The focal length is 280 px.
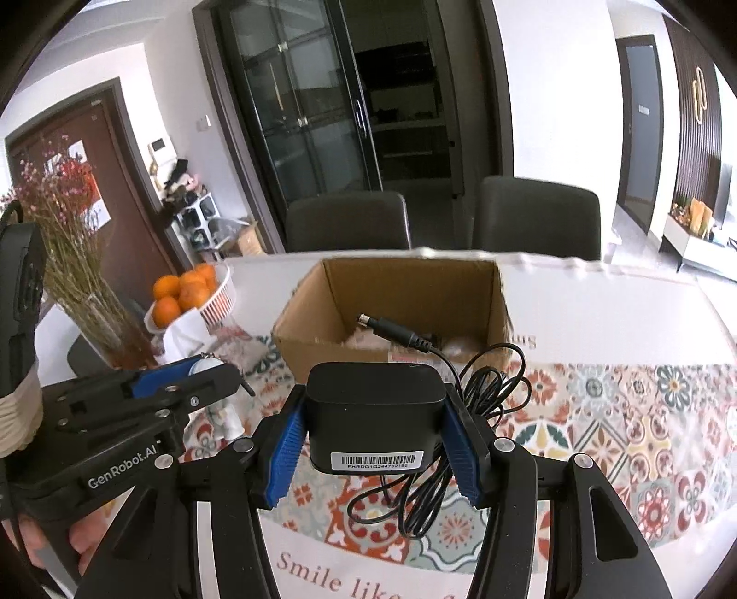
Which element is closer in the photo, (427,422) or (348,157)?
(427,422)

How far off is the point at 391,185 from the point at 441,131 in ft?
2.93

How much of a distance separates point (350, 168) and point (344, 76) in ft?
1.81

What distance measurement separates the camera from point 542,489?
0.06 meters

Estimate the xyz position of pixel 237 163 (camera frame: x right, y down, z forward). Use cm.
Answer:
(-84.7, -96.1, 144.7)

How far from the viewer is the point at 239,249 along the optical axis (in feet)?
5.59

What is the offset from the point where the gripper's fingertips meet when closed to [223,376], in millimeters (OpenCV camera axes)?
(-83, -4, 10)

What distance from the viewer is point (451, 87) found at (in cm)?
107.8

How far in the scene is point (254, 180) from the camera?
1.58 metres

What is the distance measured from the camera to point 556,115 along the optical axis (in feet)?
2.73

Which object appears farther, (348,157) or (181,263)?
(181,263)

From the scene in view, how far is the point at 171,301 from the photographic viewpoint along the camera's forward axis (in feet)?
1.62

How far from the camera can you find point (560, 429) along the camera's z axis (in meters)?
0.29

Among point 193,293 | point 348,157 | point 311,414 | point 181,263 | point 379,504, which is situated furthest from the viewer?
point 181,263

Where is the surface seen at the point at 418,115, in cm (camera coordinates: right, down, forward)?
(54.1, -236.9, 270.4)

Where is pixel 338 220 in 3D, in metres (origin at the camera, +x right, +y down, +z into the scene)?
(-0.090, -0.260, 0.726)

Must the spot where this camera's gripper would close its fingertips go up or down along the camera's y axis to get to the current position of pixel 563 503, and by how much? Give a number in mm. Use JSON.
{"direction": "down", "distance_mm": 17}

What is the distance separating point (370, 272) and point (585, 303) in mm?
408

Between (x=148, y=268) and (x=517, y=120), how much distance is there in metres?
2.48

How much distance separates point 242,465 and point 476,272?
0.32m

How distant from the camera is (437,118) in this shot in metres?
2.55

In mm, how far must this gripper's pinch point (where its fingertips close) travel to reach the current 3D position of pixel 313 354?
162

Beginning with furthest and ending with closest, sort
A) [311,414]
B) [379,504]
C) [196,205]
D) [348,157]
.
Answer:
[196,205]
[348,157]
[379,504]
[311,414]

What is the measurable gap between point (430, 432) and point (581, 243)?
2.605ft

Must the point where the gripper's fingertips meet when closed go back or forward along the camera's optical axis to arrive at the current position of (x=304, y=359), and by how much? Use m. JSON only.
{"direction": "forward", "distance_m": 0.163}

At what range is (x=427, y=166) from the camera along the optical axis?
9.570 ft

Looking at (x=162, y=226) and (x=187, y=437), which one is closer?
(x=187, y=437)
